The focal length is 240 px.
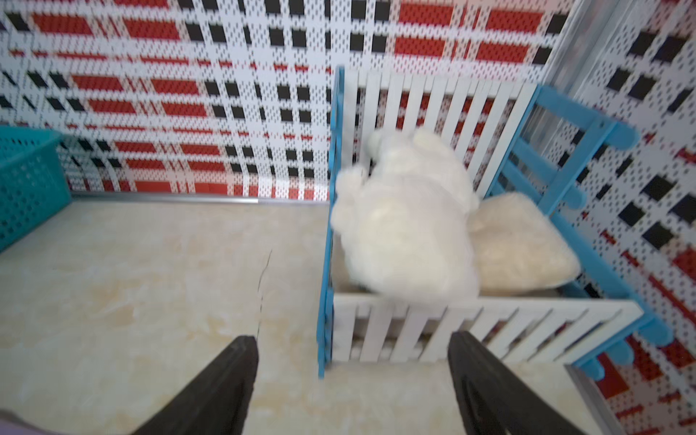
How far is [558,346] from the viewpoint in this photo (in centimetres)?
26.3

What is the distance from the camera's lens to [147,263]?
0.347 metres

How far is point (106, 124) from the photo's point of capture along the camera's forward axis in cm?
40.5

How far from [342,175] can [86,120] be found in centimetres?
47.6

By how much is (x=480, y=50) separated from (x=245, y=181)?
43.8 centimetres

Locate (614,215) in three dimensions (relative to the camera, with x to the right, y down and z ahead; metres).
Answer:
(0.314, 0.000, 0.286)

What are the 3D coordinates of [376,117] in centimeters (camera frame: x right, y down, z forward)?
(4.5, -14.7, 39.1)

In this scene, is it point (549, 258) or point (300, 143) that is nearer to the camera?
point (549, 258)

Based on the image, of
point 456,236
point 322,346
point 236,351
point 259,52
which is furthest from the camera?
point 259,52

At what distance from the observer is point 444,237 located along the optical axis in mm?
175

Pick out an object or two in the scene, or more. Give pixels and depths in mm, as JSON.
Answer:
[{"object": "crib", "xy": [490, 320], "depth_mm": 231}]

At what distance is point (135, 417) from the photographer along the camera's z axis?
0.225 meters

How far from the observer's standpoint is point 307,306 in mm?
313

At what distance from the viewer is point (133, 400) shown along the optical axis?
23.4 cm

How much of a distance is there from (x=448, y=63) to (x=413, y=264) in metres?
0.311

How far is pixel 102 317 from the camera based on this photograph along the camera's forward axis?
0.950 feet

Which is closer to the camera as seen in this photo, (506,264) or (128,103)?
(506,264)

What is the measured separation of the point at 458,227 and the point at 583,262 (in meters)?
0.217
